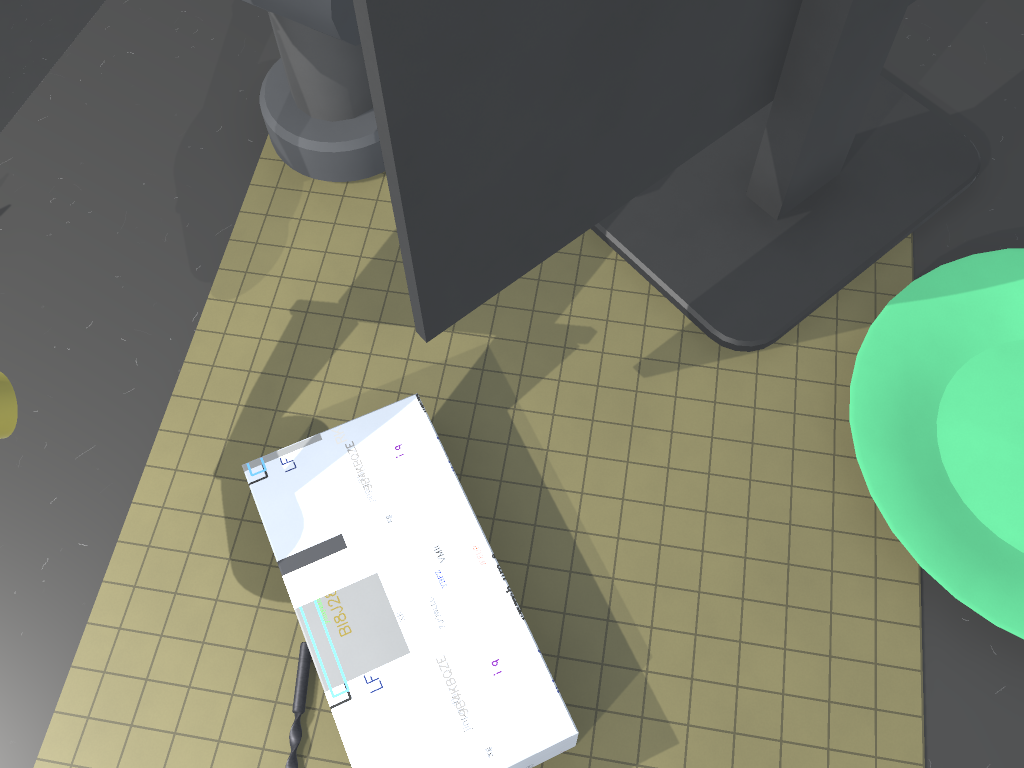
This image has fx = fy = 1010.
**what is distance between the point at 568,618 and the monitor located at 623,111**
0.240m

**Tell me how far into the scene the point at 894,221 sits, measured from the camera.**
0.592m

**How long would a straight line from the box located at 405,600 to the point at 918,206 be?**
0.378m

